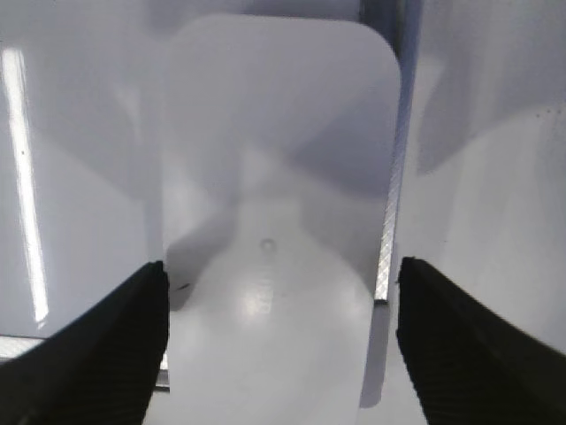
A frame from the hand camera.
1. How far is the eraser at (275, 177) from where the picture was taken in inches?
4.6
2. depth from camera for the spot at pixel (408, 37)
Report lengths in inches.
5.5
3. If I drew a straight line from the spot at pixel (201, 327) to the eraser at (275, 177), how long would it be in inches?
2.0
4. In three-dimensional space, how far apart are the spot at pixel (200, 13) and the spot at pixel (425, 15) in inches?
2.9
